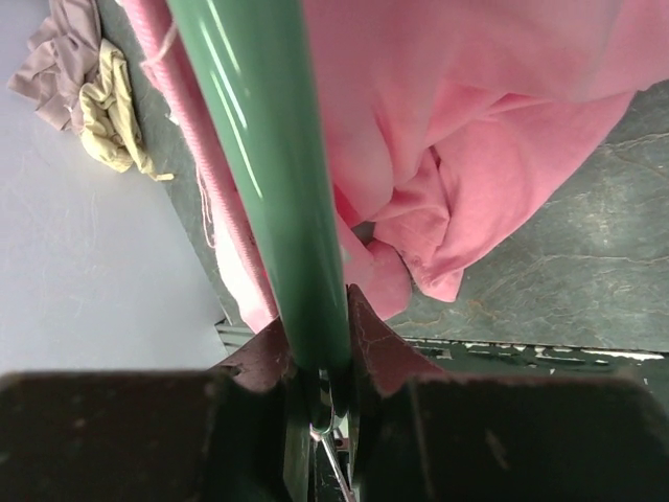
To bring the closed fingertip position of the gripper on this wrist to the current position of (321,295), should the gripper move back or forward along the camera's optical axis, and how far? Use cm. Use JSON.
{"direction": "back", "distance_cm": 7.2}

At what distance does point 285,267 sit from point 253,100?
0.095 ft

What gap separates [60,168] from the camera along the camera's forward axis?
73.4cm

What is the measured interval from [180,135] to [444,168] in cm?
46.4

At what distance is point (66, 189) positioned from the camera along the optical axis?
0.736m

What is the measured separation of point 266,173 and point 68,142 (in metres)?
0.859

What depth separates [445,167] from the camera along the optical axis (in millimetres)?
303

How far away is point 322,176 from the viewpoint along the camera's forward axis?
0.065 m

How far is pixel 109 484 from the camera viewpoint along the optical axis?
0.095ft

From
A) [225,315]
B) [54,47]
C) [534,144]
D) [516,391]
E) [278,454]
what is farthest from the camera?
[225,315]

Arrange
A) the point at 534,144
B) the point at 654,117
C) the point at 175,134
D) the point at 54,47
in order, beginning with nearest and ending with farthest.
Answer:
the point at 654,117, the point at 534,144, the point at 175,134, the point at 54,47

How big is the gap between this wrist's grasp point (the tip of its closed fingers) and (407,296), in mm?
259

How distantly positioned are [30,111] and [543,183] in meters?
0.838

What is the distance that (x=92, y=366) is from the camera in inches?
28.69

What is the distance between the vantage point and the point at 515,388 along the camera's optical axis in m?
0.033

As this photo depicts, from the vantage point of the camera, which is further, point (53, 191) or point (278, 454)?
point (53, 191)

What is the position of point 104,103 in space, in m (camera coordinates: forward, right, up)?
(0.667, -0.380, 0.246)

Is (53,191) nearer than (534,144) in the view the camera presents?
No

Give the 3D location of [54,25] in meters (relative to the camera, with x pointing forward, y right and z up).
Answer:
(0.708, -0.490, 0.397)

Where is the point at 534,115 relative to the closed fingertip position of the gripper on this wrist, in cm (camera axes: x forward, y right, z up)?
(10.3, 12.7, 10.2)

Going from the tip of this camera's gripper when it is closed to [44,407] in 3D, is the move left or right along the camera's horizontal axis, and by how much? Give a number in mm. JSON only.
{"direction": "left", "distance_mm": 21}

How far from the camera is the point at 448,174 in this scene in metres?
0.303

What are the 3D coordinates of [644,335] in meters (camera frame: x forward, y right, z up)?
(0.263, 0.202, -0.054)

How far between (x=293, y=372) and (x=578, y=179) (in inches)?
9.72

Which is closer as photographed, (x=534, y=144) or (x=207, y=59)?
(x=207, y=59)

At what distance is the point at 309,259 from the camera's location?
0.235ft

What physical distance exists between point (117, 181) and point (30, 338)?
0.315 meters
